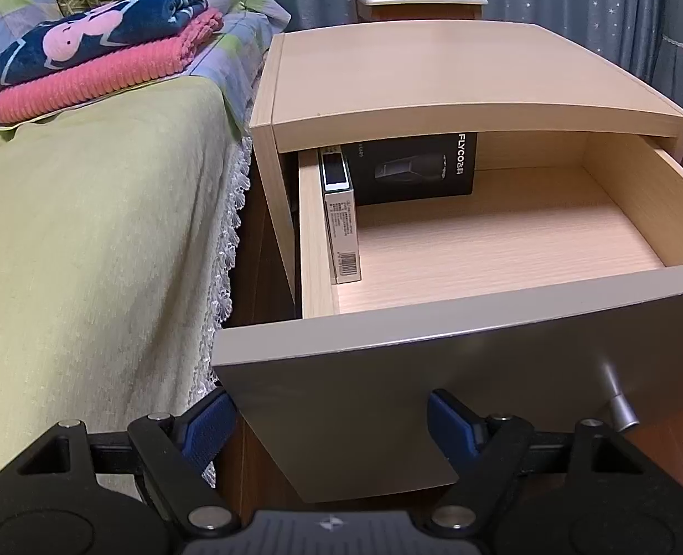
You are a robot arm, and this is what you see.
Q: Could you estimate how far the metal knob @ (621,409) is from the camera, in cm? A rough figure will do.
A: 15 centimetres
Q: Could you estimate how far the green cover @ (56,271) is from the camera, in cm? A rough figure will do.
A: 29 centimetres
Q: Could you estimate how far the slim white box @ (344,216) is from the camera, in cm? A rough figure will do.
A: 28 centimetres
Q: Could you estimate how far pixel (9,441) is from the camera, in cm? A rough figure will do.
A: 19 centimetres
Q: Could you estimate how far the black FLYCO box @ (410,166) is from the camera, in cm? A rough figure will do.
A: 37 centimetres
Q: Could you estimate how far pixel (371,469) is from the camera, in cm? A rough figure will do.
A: 18 centimetres
